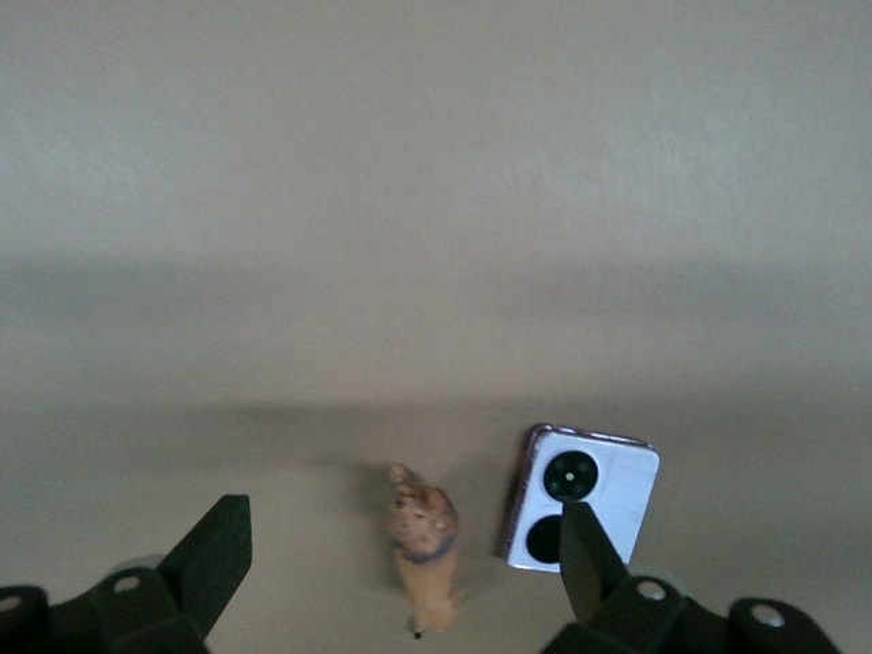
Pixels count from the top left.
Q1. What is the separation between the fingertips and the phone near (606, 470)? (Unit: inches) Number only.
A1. 6.7

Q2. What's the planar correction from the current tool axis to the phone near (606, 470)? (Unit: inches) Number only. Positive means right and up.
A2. [4.1, -1.1]

